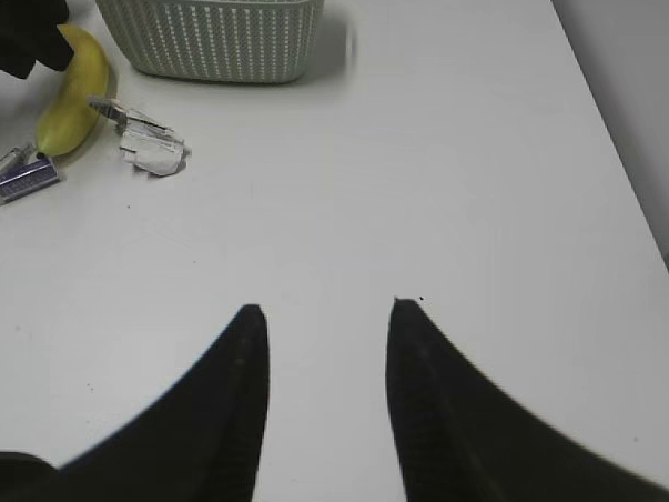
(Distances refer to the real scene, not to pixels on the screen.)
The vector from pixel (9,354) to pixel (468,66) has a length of 463 mm.
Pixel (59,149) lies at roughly 435 mm from the camera.
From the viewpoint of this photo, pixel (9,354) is 348 mm away.
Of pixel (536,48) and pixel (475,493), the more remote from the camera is pixel (536,48).
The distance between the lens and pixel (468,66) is 541 mm.
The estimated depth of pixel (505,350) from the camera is 362 mm.
